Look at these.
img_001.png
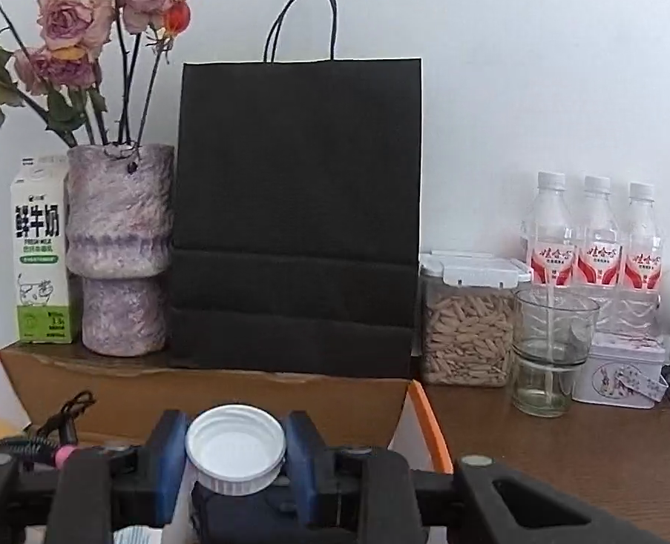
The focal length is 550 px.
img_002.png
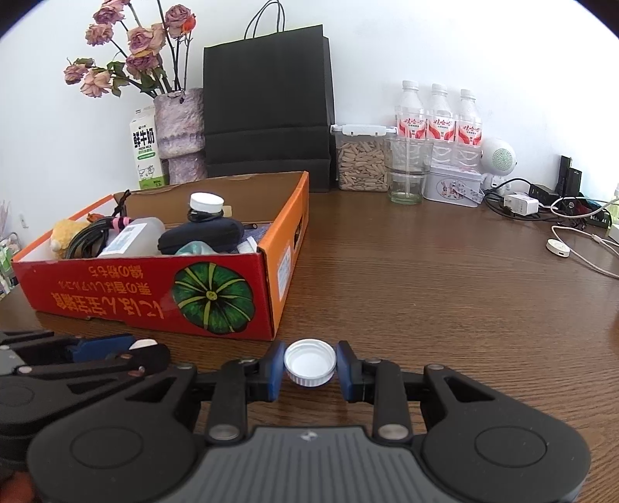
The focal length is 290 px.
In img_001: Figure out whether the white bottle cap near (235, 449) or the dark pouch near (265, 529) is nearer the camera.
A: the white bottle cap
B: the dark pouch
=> A
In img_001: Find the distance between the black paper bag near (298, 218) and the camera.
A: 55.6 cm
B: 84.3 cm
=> A
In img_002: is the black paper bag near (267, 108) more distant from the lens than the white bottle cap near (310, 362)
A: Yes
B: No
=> A
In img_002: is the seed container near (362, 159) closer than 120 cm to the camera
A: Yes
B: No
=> A
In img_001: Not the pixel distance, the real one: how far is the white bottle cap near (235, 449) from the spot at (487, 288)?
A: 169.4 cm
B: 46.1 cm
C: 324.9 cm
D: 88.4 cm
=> B
